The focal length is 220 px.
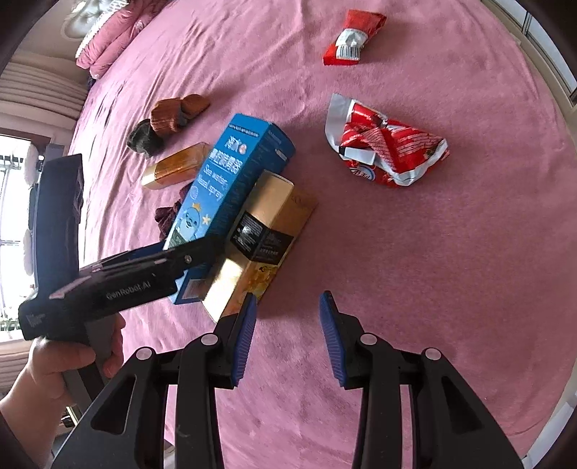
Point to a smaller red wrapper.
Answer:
(353, 39)

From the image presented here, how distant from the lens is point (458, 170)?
13.0cm

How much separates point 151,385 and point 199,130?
0.896 ft

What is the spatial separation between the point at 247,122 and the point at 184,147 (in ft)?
0.461

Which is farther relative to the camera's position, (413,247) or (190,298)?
(190,298)

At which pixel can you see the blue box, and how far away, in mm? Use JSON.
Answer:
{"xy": [230, 173], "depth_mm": 157}

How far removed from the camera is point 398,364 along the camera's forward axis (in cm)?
6.7

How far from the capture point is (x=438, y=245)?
0.449ft

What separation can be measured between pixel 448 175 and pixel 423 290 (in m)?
0.092

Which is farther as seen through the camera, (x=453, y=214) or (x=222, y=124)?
(x=222, y=124)

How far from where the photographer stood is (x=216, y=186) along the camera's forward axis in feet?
0.533

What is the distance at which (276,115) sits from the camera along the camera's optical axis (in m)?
0.194

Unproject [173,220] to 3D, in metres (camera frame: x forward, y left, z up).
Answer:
(0.223, 0.127, 0.024)

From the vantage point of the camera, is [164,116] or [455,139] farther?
[164,116]

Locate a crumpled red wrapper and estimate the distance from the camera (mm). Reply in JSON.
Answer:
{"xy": [390, 148], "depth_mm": 132}

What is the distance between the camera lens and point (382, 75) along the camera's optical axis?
0.494 feet

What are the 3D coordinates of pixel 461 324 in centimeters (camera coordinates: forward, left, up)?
(12.4, -13.6, -6.4)

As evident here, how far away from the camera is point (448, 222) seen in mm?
134

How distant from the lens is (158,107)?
0.210 m
